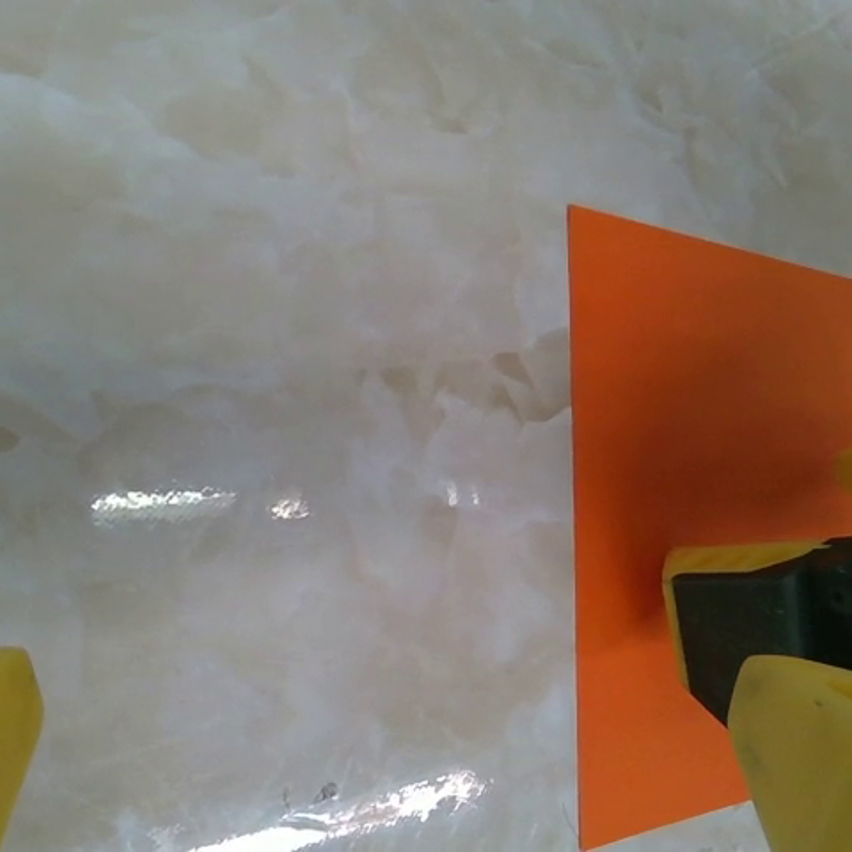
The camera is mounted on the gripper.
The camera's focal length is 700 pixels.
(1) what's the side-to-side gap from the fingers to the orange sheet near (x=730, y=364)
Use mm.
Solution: Right by 120 millimetres
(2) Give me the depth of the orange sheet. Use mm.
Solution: Around 243 millimetres
